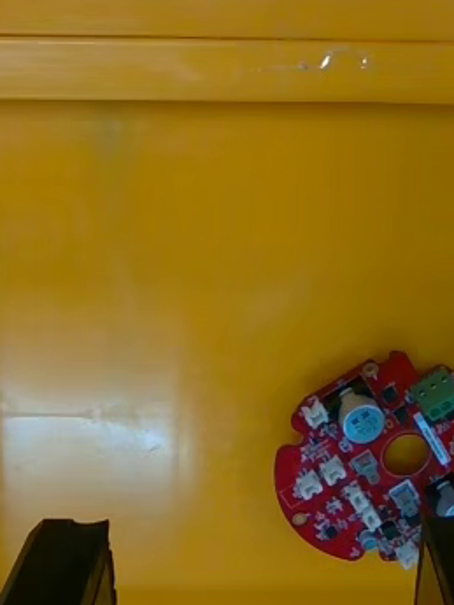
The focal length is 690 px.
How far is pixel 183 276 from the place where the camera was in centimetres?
25.8

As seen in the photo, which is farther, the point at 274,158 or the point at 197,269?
the point at 197,269

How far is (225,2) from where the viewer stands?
0.506ft

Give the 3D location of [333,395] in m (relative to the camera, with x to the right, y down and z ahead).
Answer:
(0.041, 0.035, 0.269)

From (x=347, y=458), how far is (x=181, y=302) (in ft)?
0.294

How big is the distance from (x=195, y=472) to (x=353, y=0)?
206 mm

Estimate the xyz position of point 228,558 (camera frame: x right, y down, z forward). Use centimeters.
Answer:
(0.1, 11.1, 31.8)

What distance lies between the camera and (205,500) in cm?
30.4

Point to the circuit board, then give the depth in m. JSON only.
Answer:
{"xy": [372, 460], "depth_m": 0.277}

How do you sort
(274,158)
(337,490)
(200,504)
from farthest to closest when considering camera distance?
1. (200,504)
2. (337,490)
3. (274,158)

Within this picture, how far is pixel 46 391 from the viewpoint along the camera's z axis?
28.3 centimetres

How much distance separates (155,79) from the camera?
0.163 m

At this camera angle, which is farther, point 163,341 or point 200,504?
point 200,504

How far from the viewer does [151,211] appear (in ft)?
0.810

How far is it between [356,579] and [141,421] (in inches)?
4.91

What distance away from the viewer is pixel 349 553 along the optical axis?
11.60 inches

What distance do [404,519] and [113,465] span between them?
12.1 centimetres

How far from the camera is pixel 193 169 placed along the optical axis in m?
0.239
